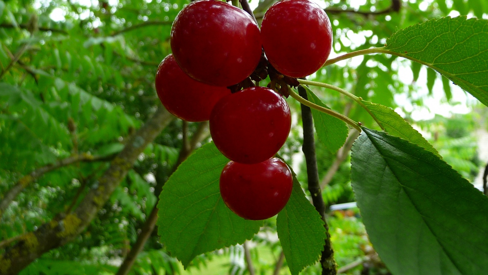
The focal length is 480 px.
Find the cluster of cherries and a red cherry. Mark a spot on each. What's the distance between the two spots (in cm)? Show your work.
Cluster of cherries: pixel (235, 94), depth ≈ 11.5 cm
Red cherry: pixel (216, 43), depth ≈ 10.5 cm
Offset in the image plane ≈ 1.1 cm
Depth offset = 11.5 − 10.5 = 1.0 cm
Distance = √(offset in the image plane² + depth offset²) = √(1.1² + 1.0²) = 1.5 cm
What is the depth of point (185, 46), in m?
0.108
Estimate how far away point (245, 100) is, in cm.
11.3
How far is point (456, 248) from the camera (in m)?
0.094
